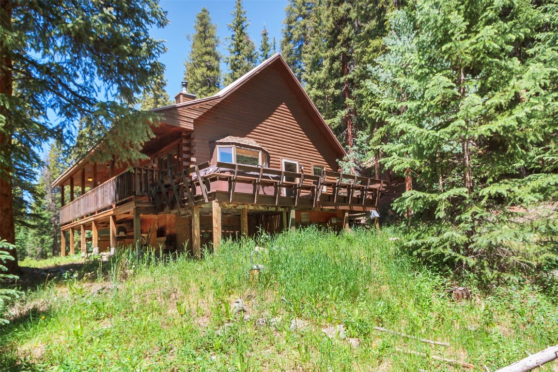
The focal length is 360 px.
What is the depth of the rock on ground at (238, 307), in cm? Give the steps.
Opposite edges: (230, 309), (246, 309)
Actual span ≈ 25.7 cm
Span in pixels = 246 − 230 = 16 px
Distance = focal length × actual span ÷ span in pixels = 360 × 25.7 ÷ 16 = 578.2 cm
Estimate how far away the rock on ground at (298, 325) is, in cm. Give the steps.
Opposite edges: (289, 327), (308, 323)
Actual span ≈ 28.4 cm
Span in pixels = √((308 − 289)² + (327 − 323)²) = 19 px
Distance = focal length × actual span ÷ span in pixels = 360 × 28.4 ÷ 19 = 538.1 cm
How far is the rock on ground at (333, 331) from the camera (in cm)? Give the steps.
Opposite edges: (322, 330), (345, 331)
Actual span ≈ 33.9 cm
Span in pixels = √((345 − 322)² + (331 − 330)²) = 23 px
Distance = focal length × actual span ÷ span in pixels = 360 × 33.9 ÷ 23 = 530.6 cm
